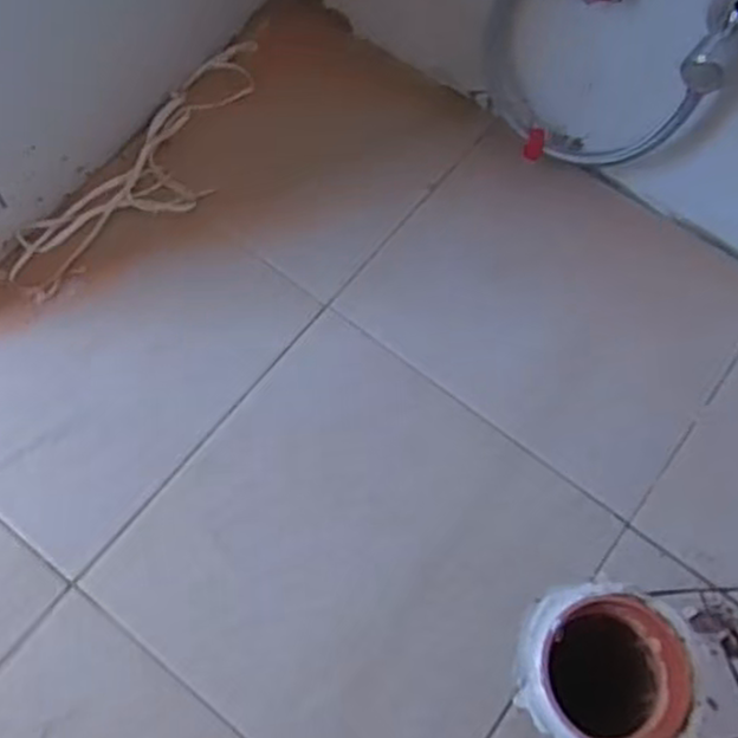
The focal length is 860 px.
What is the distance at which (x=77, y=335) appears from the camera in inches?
28.24

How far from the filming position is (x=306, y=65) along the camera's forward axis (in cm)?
92.1

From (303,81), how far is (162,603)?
0.569m

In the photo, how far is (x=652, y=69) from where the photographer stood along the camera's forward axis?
0.712 metres

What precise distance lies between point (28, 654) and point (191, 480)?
0.165 m

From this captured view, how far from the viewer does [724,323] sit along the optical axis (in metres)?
0.783

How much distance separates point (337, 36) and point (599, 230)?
1.196 ft

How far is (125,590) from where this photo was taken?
2.062ft

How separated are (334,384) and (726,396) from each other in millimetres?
339

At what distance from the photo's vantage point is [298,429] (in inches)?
26.56

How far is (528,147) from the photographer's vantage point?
80.0 cm

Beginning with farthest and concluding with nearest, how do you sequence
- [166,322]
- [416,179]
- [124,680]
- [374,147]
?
[374,147] → [416,179] → [166,322] → [124,680]

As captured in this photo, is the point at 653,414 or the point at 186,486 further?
the point at 653,414

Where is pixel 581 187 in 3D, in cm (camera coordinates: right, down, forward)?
(20.0, -17.1, 81.5)

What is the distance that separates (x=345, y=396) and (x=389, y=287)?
0.120 meters

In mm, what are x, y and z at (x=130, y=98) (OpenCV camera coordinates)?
(-216, -245, 766)

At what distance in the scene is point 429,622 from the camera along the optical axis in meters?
0.631

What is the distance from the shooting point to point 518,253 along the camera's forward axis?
78.7 centimetres

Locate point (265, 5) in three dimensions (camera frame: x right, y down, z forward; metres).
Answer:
(-0.110, -0.387, 0.903)

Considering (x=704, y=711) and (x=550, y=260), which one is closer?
(x=704, y=711)

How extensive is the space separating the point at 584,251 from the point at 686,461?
209 mm

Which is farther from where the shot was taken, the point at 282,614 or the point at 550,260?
the point at 550,260

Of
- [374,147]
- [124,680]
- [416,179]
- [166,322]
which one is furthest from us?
[374,147]
